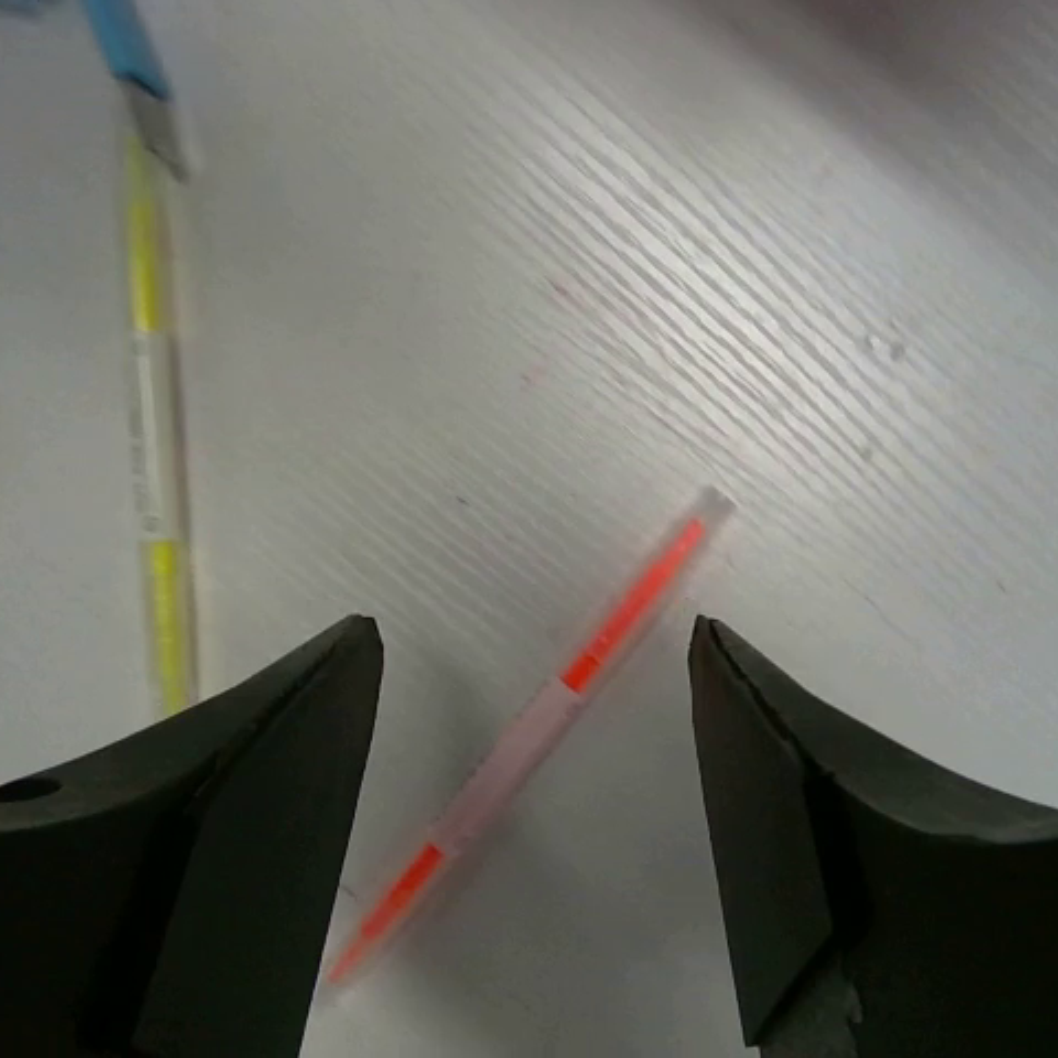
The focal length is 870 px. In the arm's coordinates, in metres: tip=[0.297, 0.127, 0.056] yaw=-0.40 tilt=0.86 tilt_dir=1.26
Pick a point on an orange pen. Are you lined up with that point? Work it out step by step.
Orange pen: at (569, 717)
Spot straight below the gripper: (561, 608)
Offset right in the picture ≈ 0.002 m
Offset up in the picture ≈ -0.025 m
Picture right, in the arm's axes = (cos(yaw), sin(yaw)) = (cos(-0.40), sin(-0.40)) = (0.921, -0.389)
Picture up, in the arm's axes = (-sin(yaw), cos(yaw)) = (0.389, 0.921)
Move = offset right × picture right + offset up × picture up = 0.002 × (0.921, -0.389) + (-0.025) × (0.389, 0.921) = (-0.008, -0.024) m
Goal = tip + move = (0.297, 0.127) + (-0.008, -0.024) = (0.289, 0.103) m
Length of the move = √((-0.008)² + (-0.024)²) = 0.025 m
Lined up (within 0.02 m)? 0.025 ≥ 0.02, so no
